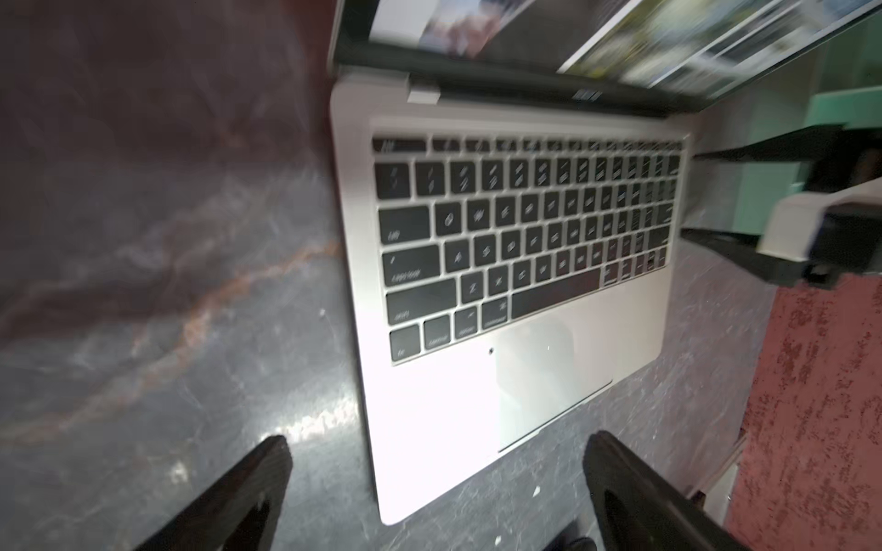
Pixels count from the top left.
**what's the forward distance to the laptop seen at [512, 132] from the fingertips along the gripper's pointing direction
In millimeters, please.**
122 mm

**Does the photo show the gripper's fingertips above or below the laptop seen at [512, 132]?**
below

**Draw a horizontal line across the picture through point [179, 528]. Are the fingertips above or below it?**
above

